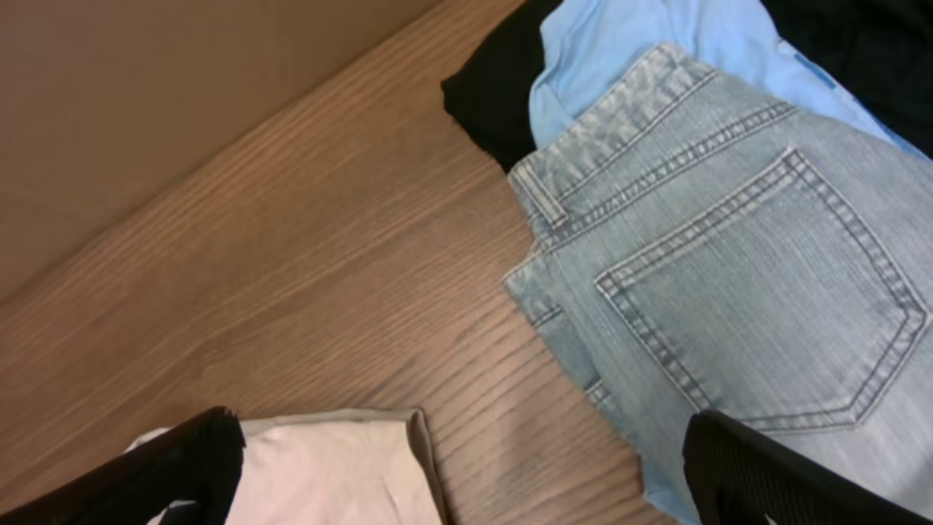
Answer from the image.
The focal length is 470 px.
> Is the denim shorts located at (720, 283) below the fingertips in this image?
no
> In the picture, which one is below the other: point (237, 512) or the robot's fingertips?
point (237, 512)
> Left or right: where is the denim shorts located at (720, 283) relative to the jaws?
right
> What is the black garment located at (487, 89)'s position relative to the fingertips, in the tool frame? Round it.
2 cm to the right, 4 cm up, 29 cm forward
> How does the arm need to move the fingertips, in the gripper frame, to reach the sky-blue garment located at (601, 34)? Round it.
9 cm to the right, 8 cm up, 28 cm forward
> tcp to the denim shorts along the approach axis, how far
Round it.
16 cm
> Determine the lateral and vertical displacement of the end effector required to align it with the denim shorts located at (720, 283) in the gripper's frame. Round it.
14 cm to the right, 5 cm down
